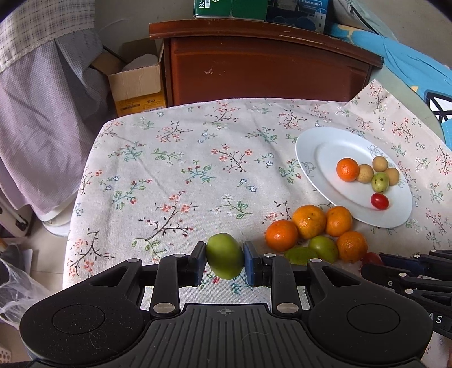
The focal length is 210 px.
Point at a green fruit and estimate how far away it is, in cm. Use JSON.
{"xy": [225, 255], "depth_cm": 13.8}
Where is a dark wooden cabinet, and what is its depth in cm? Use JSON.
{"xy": [265, 74], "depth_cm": 34.2}
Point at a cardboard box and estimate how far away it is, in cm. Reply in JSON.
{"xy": [136, 85], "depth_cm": 40.8}
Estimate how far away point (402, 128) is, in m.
0.311
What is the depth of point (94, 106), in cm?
39.5
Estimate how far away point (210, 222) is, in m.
0.210
